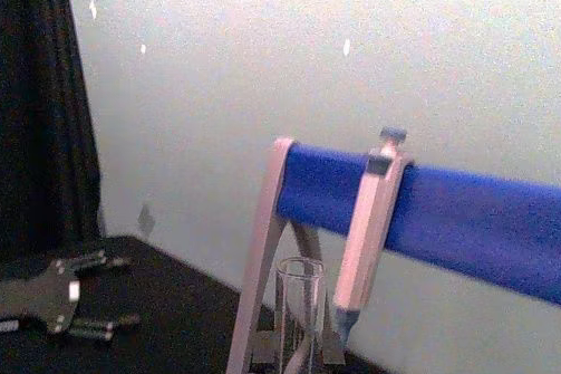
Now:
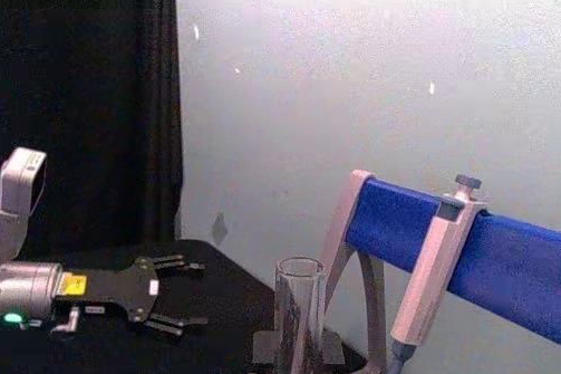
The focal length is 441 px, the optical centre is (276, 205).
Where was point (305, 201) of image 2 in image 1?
[231, 180]
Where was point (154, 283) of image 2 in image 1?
[74, 286]
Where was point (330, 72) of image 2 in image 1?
[242, 40]
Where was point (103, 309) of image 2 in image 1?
[16, 324]
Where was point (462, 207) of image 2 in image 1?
[390, 161]
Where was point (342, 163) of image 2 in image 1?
[264, 133]
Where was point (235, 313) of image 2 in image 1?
[173, 305]
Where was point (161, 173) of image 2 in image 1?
[74, 169]
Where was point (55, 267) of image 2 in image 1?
out of view
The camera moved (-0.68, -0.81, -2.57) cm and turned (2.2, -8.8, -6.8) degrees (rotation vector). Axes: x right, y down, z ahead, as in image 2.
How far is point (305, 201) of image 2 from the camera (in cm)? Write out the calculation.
Same point in image 1: (231, 180)
Lens distortion: small
With the camera's turn undone = (231, 180) rotated by (-2.2, 8.8, 6.8) degrees = (301, 196)
Parallax in y = 196 - 201 = -5 px, too small to triangulate
Depth by eye: about 68.9 cm
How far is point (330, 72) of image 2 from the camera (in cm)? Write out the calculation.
Same point in image 1: (242, 40)
Lens distortion: small
With the camera's turn undone = (242, 40) rotated by (-2.2, 8.8, 6.8) degrees = (328, 60)
Parallax in y = 60 - 72 = -12 px
Pixels from centre = 60 - 205 = -145 px
Depth = (focal length * move down - pixels from centre * move ahead) / parallax = (441 * (-0.81) - (-145) * (-2.57)) / (-12) = (-357.21 - 372.65) / (-12) = -729.86 / (-12) = 60.8 cm
